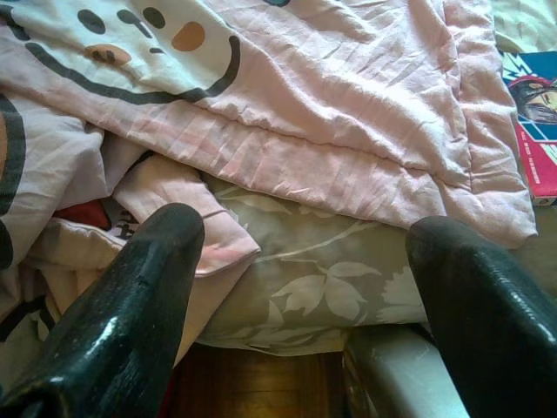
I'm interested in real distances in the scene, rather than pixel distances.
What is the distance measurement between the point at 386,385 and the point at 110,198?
0.848 feet

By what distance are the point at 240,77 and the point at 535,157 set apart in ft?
0.814

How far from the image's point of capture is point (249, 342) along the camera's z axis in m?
0.355

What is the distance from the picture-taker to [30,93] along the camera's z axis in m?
0.237

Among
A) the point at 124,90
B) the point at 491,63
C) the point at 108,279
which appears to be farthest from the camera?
the point at 491,63

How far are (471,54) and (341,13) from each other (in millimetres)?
124

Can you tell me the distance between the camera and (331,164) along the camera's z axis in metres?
0.283

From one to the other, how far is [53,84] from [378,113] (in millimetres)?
244

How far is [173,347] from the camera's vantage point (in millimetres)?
80

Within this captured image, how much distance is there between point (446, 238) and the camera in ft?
0.274

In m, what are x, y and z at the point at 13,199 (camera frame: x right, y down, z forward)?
(-0.160, -0.005, 0.208)

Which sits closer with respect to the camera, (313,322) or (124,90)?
(124,90)

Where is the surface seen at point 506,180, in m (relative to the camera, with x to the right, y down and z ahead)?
(0.171, -0.021, 0.264)

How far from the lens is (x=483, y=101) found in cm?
28.8

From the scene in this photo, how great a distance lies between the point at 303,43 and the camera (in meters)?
0.318

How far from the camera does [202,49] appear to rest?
0.301 metres

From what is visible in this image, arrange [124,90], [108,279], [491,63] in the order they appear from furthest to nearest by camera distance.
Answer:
[491,63]
[124,90]
[108,279]

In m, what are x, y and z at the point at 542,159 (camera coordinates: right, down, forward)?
(0.207, -0.038, 0.274)

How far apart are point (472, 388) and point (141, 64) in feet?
0.968

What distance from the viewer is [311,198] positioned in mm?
279

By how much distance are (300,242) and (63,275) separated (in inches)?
7.15
